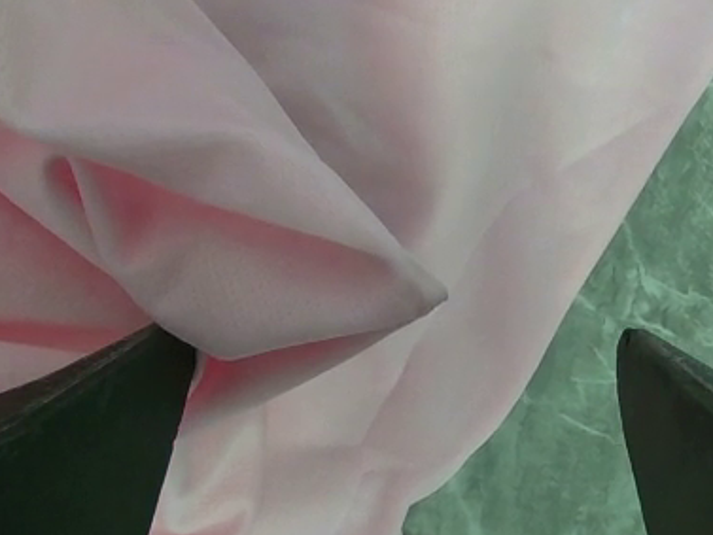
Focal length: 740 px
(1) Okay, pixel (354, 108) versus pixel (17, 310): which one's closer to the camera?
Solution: pixel (17, 310)
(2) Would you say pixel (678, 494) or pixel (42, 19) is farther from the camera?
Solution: pixel (42, 19)
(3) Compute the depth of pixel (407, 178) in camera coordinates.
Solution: about 197 mm
